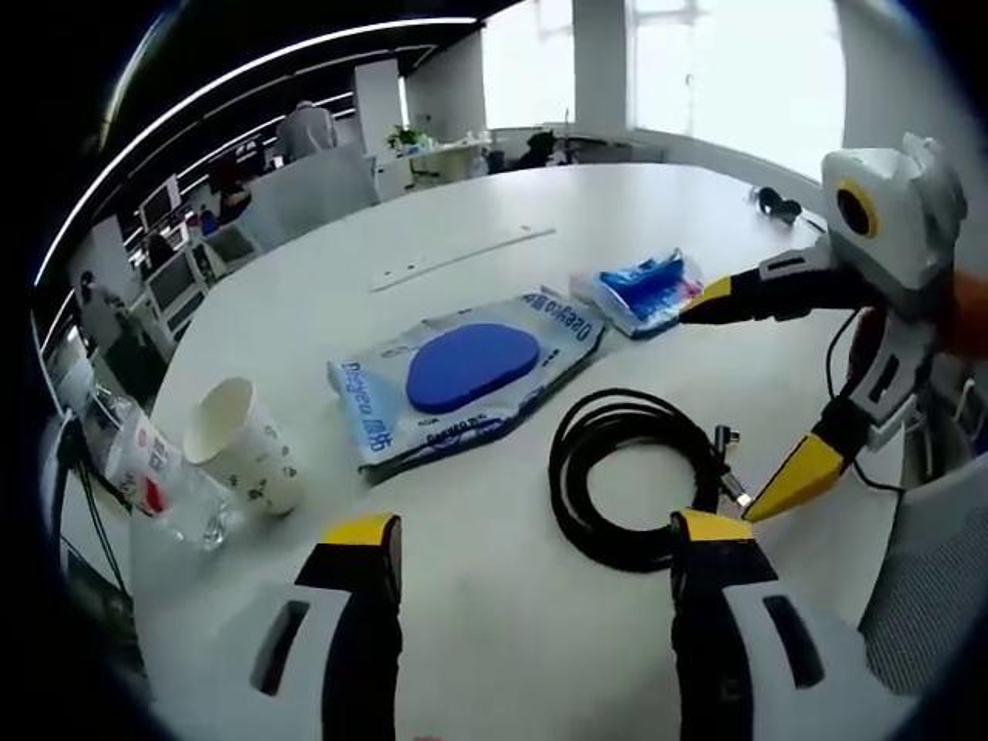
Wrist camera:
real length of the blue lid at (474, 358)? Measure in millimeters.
It's 110 millimeters long.
